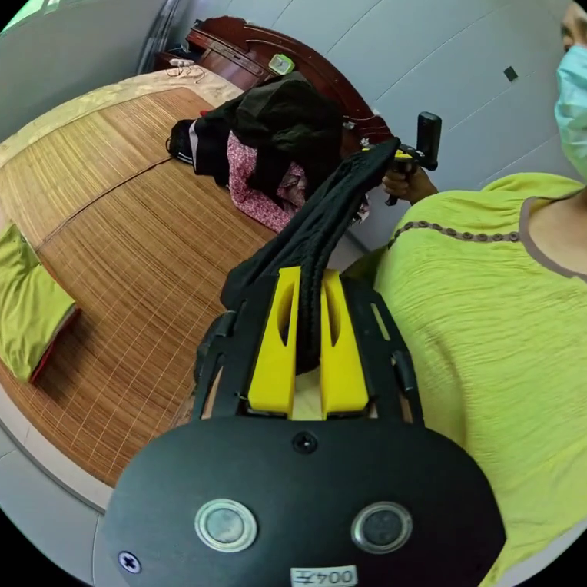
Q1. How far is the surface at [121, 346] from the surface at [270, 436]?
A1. 0.843 m

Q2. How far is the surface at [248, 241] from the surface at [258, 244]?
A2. 0.068 m

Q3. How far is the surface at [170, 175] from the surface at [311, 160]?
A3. 0.761 m

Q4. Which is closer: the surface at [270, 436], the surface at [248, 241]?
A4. the surface at [270, 436]

